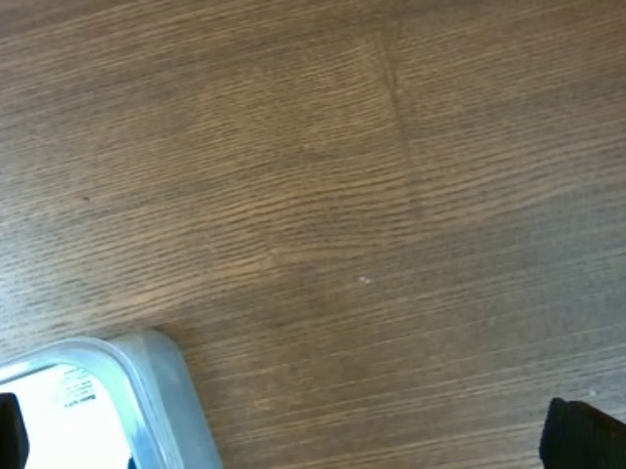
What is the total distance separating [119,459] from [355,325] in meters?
0.118

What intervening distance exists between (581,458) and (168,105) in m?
0.232

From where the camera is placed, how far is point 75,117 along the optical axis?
0.859 feet

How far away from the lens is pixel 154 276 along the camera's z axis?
26.0 cm

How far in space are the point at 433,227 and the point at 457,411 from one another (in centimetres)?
8.9

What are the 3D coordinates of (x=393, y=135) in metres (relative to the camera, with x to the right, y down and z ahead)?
(0.039, -0.048, 0.263)

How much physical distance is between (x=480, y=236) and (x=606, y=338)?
7.7 centimetres

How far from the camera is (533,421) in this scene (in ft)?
0.854

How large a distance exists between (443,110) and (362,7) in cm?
6.5

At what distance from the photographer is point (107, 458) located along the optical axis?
0.694 ft

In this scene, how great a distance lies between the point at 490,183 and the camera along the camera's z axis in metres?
0.263

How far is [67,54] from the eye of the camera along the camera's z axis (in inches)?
10.34

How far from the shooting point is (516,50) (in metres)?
0.265

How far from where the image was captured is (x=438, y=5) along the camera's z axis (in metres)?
0.265

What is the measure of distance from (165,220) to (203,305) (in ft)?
0.148

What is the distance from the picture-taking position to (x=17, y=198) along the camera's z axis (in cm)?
26.1

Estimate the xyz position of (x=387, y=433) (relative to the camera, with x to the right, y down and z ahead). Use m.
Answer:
(0.035, 0.095, 0.260)

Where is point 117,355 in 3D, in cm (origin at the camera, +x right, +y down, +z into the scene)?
(-6.0, 3.7, 16.5)
